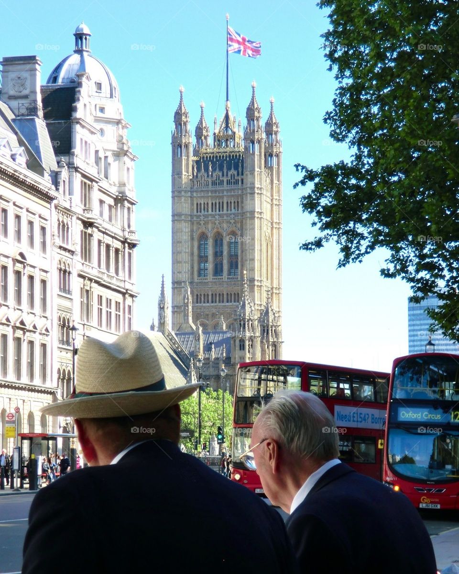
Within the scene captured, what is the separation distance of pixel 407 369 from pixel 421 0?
8.44 meters

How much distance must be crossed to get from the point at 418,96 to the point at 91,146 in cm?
4464

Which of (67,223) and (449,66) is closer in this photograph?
(449,66)

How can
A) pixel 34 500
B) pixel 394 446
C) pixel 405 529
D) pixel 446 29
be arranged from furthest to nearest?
pixel 394 446 > pixel 446 29 > pixel 405 529 > pixel 34 500

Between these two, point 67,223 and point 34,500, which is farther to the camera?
point 67,223

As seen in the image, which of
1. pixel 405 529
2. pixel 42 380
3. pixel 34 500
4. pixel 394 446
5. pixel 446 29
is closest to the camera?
pixel 34 500

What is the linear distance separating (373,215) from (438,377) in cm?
411

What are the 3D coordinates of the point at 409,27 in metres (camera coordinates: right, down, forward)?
(3.59, -5.17, 21.20)

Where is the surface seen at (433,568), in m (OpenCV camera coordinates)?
(0.84, 1.15, 4.34)

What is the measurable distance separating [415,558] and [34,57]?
190 ft

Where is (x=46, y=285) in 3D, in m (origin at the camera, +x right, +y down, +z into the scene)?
(-9.86, -0.10, 57.19)

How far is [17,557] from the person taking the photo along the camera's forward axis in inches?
619

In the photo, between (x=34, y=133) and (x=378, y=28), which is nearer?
(x=378, y=28)

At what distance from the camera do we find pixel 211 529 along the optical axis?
116 inches

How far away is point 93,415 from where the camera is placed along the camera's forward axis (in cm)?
328

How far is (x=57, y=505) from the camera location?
109 inches

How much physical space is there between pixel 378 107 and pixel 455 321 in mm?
5162

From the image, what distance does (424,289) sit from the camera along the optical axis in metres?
24.0

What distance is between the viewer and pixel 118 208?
6912 centimetres

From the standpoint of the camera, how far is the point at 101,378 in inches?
133

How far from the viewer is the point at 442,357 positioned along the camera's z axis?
25.1 metres

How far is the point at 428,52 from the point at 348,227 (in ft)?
16.4

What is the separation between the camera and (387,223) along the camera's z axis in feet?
78.8
